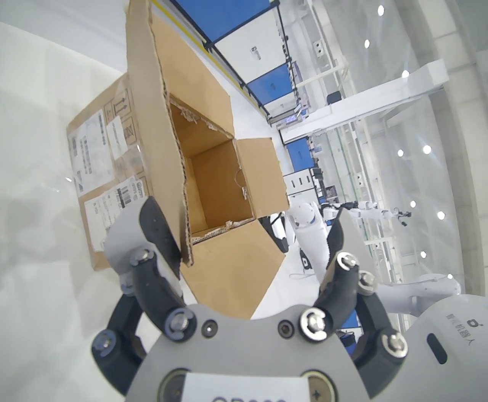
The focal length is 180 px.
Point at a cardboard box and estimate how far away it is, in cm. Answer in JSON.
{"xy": [188, 141], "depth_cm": 45.9}
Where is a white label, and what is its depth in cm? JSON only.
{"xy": [102, 209], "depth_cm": 24.5}
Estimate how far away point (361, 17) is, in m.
5.24
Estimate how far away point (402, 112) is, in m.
6.24
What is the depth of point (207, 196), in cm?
53.6
